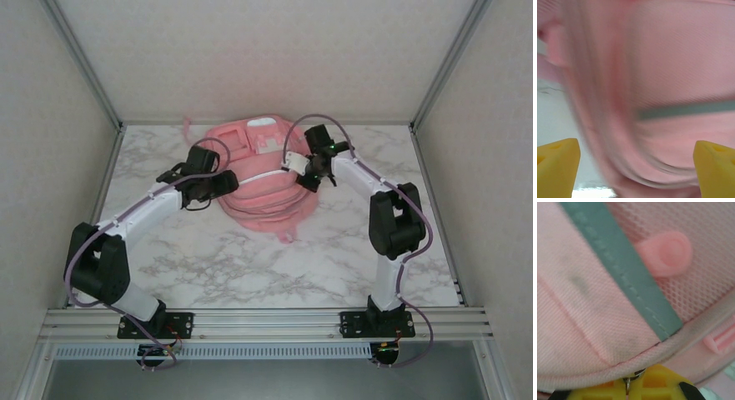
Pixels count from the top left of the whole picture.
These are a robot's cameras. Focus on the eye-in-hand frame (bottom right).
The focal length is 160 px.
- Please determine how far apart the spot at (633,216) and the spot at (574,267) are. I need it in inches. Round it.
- Approx. 1 in
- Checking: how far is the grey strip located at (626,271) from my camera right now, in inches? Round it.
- Approx. 2 in
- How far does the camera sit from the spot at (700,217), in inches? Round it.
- Approx. 2 in
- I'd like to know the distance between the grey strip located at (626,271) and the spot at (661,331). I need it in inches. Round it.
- Approx. 1 in
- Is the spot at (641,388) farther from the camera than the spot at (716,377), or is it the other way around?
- The spot at (716,377)
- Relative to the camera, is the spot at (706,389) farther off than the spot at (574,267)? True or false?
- True
